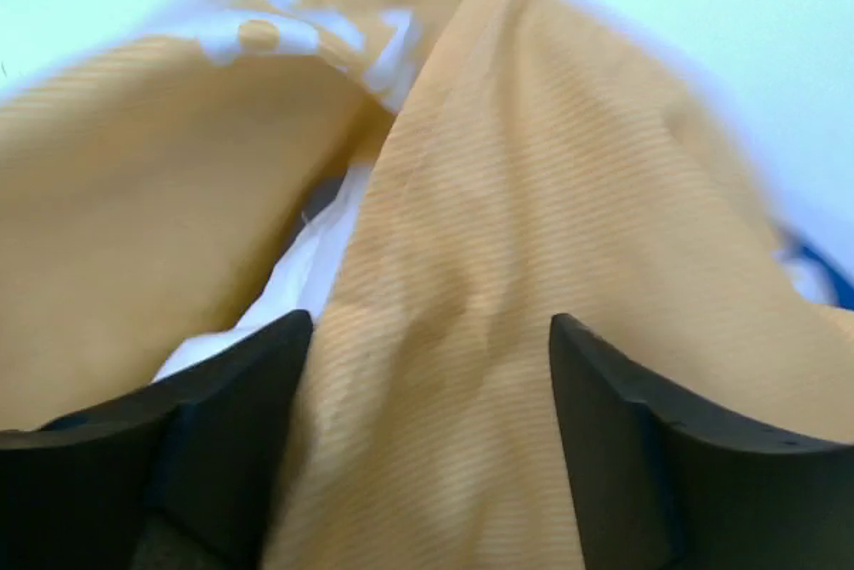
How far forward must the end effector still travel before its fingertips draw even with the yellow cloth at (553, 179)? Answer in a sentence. Measured along the approach axis, the fingertips are short of the yellow cloth at (553, 179) by 0.036 metres.
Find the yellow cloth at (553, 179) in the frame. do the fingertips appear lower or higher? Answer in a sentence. The fingertips are lower in the frame.
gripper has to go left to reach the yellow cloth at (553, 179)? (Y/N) N
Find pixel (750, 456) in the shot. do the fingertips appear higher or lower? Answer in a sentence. In the shot, the fingertips appear higher than pixel (750, 456).
